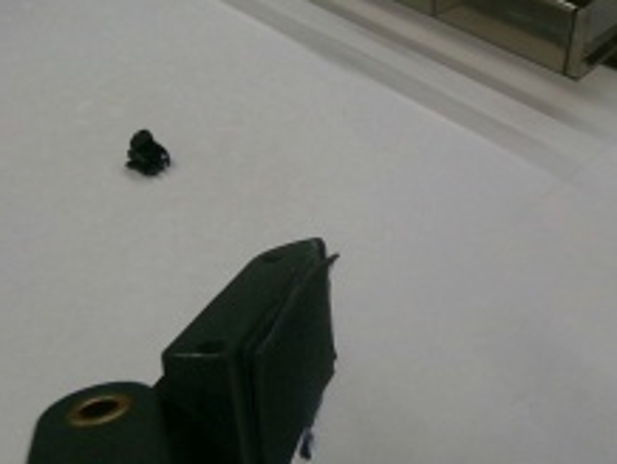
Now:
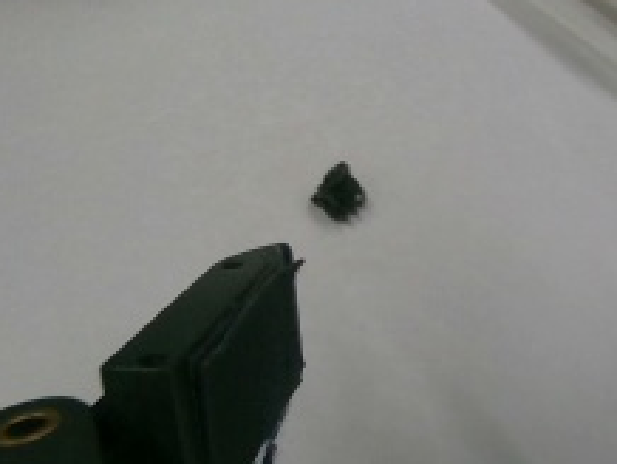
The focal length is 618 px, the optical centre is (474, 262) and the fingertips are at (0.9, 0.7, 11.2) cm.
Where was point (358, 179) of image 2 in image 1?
[160, 142]
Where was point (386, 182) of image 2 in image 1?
[187, 146]
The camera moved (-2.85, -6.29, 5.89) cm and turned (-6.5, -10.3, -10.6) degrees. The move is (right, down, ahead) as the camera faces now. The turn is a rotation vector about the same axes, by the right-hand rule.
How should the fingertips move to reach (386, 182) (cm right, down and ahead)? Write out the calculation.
Match in image 1: (187, 146)
Lens distortion: small
Corrected for the turn = (187, 146) rotated by (6.5, 10.3, 10.6) degrees = (337, 41)
Disparity in y = 41 − 182 = -141 px
Pixels from centre = 41 − 262 = -221 px
Depth = (focal length × move down − pixels from centre × move ahead) / disparity = (618 × (-6.29) − (-221) × 5.89) / (-141) = (-3887.22 − (-1301.69)) / (-141) = -2585.53 / (-141) = 18.3 cm
Right of the camera = (x − centre x) × depth / focal length = (386 − 474) × 18.3 / 618 = -2.6 cm
Down from the camera = (y − centre y) × depth / focal length = (182 − 262) × 18.3 / 618 = -2.4 cm
From the fingertips = (right, down, depth) − fingertips = (-2.6, -2.4, 18.3) − (0.9, 0.7, 11.2) = (-3.5, -3.1, 7.1) cm
Is that point where the fingertips would close? no
